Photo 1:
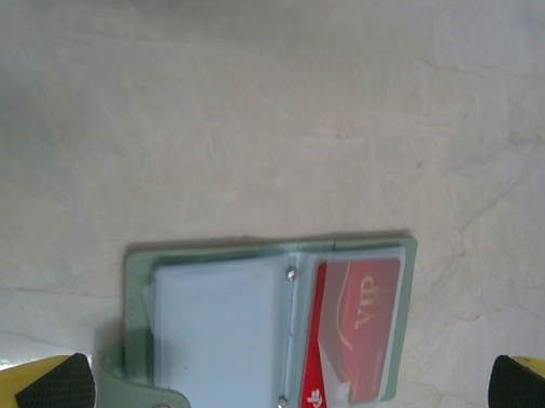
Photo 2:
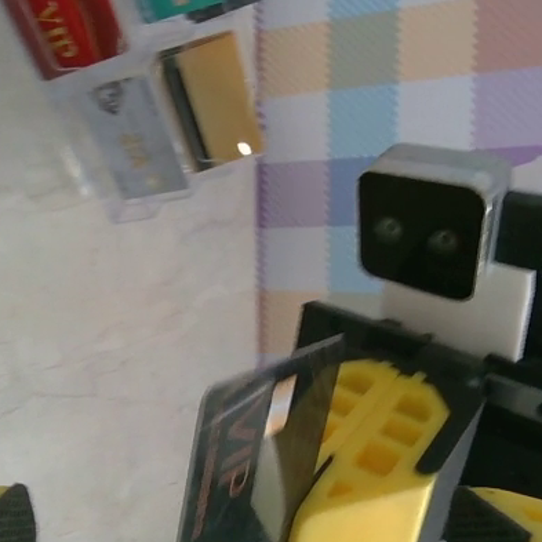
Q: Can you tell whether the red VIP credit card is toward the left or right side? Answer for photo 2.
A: left
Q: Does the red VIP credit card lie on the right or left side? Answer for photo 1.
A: right
